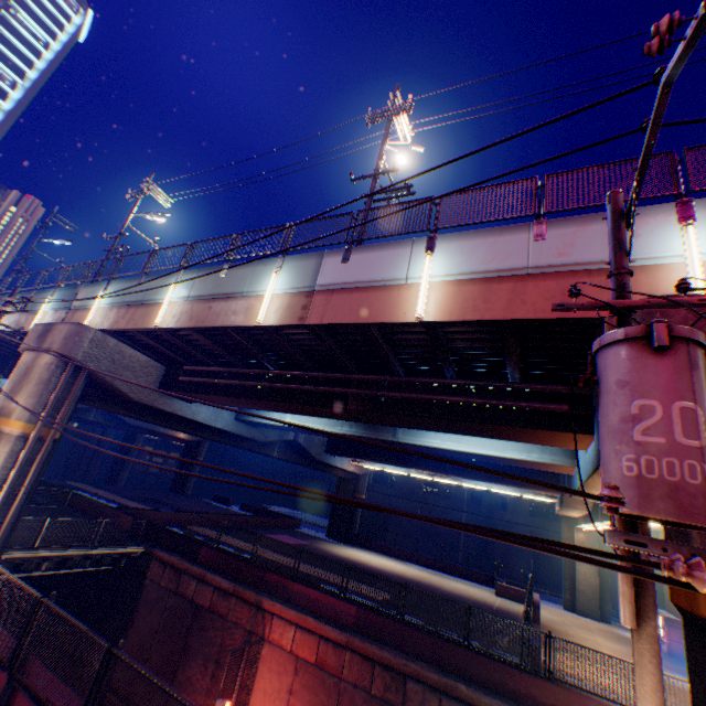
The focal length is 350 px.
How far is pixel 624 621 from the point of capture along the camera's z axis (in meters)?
3.19

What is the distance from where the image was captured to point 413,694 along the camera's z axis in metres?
12.2

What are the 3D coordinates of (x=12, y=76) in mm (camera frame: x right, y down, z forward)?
(-40822, -33147, 42344)

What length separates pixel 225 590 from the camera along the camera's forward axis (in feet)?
54.7

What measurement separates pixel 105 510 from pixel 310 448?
1404 centimetres

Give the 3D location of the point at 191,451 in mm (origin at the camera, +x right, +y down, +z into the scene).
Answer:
(-23191, 14168, 50656)

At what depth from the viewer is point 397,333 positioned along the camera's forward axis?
33.0 feet

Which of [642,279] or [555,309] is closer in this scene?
[555,309]

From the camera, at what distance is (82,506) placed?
23.7 meters

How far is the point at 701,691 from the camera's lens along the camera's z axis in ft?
14.8

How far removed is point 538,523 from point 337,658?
34239 mm

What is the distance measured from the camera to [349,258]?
33.7 feet

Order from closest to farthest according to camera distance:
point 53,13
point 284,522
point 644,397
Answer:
point 644,397 → point 284,522 → point 53,13

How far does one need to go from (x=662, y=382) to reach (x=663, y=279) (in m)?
5.14

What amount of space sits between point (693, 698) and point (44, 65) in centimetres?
7249

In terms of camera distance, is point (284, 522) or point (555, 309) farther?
point (284, 522)

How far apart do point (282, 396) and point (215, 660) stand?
12.5m

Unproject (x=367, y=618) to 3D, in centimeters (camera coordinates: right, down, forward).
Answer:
(59, 1045, 1390)

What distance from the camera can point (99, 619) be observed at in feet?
62.7

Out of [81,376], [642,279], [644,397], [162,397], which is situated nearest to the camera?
[644,397]

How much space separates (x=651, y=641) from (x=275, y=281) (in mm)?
10754

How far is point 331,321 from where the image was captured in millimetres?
9641

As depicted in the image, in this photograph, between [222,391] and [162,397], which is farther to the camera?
[162,397]
